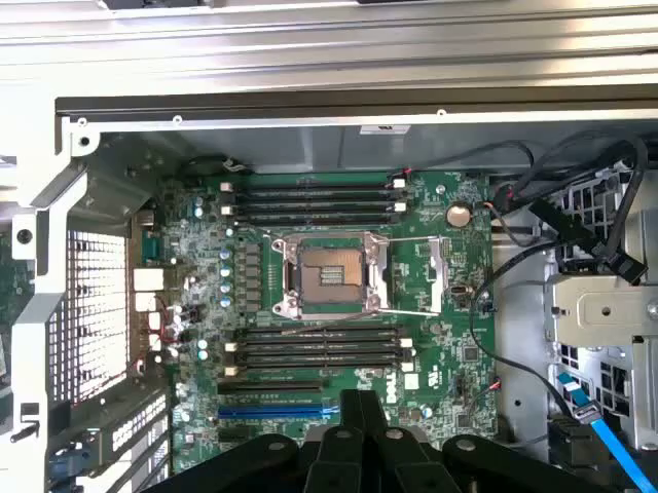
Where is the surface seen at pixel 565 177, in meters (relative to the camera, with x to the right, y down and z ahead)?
(0.205, -0.064, 0.346)

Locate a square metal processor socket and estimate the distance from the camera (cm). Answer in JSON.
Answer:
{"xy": [330, 274], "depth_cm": 35.5}

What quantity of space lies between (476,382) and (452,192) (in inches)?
6.65

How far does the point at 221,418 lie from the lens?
0.345 m

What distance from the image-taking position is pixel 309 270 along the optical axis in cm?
35.5

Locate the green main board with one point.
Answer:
(431,266)

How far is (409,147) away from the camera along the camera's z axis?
290 mm

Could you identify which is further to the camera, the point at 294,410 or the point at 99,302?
the point at 294,410

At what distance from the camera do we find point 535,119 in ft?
0.686

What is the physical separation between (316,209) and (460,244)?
0.430 feet

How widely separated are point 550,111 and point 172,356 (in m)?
0.336

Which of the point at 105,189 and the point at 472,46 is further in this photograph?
the point at 472,46

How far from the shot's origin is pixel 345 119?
0.687 ft

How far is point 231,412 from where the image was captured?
0.344 metres

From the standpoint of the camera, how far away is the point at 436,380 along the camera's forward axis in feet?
1.158

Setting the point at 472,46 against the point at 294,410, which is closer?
the point at 294,410

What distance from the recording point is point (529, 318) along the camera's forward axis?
0.370 metres

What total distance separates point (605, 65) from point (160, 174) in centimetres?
40.6

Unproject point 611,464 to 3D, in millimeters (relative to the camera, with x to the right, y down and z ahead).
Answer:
(196, 148, 277)
